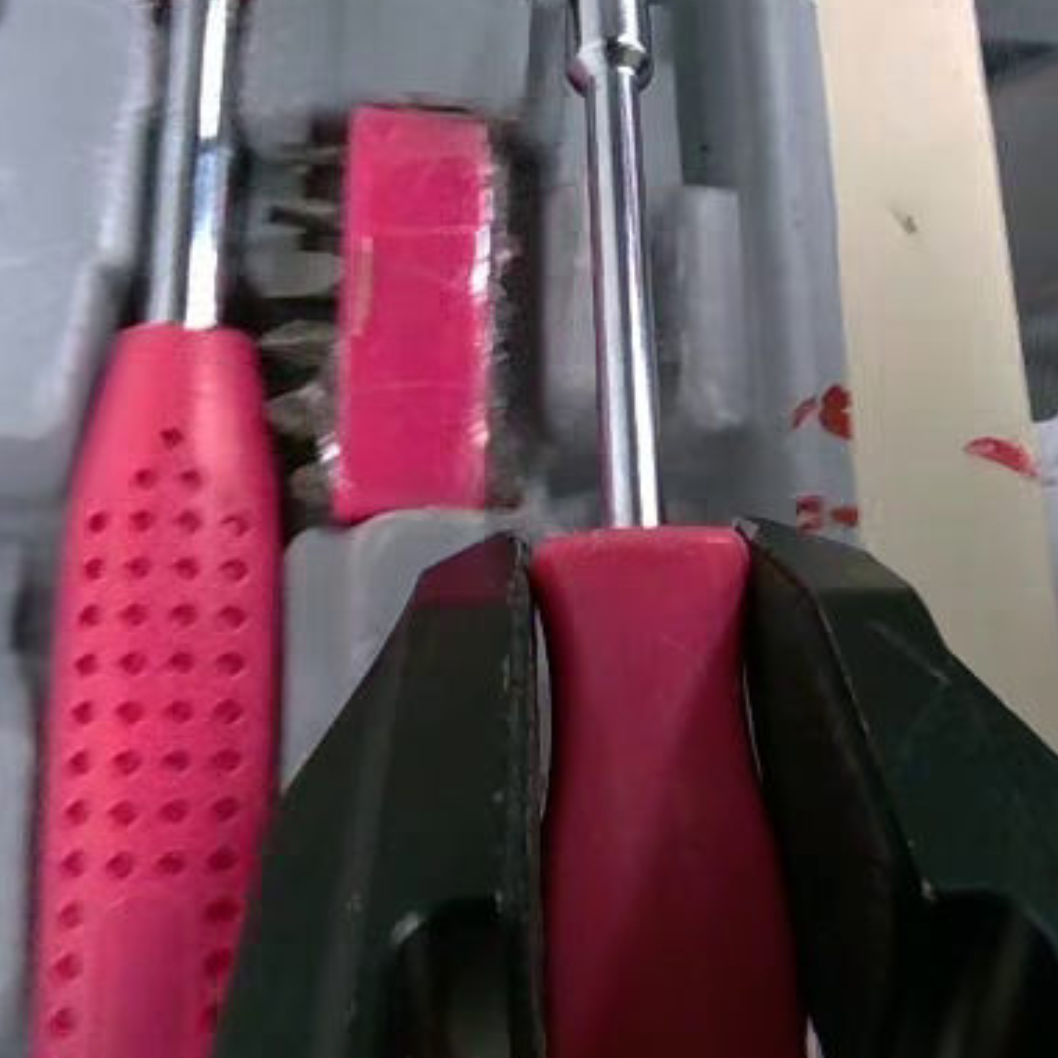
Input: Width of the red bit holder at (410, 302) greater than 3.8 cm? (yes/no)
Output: No
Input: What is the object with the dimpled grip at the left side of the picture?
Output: A pink-handled tool with a metal shaft
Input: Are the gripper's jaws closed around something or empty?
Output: The jaws are closed around a smooth red-pink handle.
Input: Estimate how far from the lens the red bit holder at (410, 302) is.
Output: 11.8 cm
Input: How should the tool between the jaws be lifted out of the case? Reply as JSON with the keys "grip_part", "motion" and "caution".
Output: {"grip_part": "handle", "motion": "lift slowly away from the case", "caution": "keep the metal shaft from catching on the case or nearby items"}
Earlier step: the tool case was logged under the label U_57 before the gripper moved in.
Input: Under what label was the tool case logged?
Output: U_57
